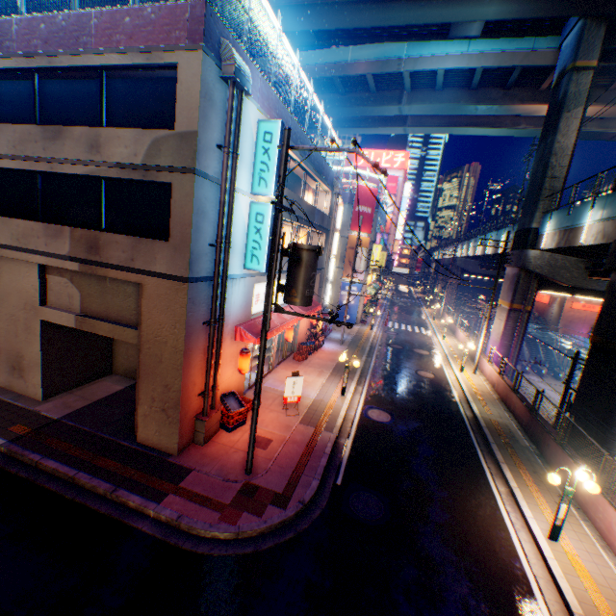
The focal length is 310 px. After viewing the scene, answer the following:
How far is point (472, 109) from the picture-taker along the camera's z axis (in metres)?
31.0

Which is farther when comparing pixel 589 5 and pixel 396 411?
pixel 589 5

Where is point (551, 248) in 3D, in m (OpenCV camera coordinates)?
(16.42, -4.00, 20.81)

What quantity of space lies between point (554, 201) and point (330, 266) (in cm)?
1702

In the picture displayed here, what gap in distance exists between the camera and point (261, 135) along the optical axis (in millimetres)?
11023

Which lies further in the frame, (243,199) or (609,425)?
(609,425)

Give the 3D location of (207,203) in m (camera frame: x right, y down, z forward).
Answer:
(-2.98, -3.09, 9.12)

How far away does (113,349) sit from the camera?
14586 mm

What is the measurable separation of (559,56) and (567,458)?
2888 centimetres

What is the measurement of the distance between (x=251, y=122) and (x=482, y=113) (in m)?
31.8

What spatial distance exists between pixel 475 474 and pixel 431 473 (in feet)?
5.77

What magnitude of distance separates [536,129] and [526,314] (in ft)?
77.1

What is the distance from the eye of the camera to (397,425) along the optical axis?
46.1ft

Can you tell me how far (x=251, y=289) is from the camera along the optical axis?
510 inches

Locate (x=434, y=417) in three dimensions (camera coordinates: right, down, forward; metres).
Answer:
(6.30, 5.44, 15.34)

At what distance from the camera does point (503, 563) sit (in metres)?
8.02

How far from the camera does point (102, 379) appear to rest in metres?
14.1

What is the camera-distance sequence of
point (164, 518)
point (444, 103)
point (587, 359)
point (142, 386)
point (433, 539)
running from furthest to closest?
point (444, 103), point (587, 359), point (142, 386), point (433, 539), point (164, 518)

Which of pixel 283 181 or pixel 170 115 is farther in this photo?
pixel 170 115

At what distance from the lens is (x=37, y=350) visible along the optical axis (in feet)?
38.1

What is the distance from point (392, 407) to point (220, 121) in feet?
46.8

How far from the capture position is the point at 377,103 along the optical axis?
1312 inches

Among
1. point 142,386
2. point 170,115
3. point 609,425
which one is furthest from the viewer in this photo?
point 609,425
